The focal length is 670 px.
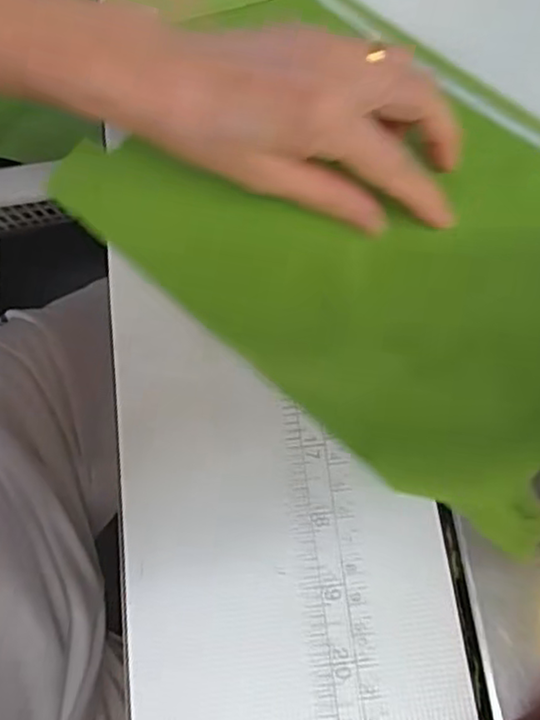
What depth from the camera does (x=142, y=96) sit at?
24.4cm

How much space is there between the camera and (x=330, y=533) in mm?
258

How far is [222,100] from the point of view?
0.780ft

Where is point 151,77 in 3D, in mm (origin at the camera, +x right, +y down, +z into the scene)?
(-45, -107, 242)

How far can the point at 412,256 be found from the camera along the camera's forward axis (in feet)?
0.916

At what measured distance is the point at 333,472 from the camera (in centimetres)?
26.3

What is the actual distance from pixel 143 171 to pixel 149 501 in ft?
0.478

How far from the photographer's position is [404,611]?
0.827 feet

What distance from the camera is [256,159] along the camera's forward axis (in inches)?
9.84

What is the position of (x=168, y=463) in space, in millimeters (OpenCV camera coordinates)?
(-40, 39, 266)

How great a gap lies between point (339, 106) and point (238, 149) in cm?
4.1

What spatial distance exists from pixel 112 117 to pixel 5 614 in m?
0.218

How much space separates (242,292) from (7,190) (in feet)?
0.757

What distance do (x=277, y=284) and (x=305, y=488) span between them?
8.4 centimetres

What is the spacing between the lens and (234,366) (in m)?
0.273

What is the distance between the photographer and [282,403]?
0.269 m

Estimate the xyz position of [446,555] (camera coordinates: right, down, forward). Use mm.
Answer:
(65, 70, 257)

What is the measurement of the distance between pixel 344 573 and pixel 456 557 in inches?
1.66
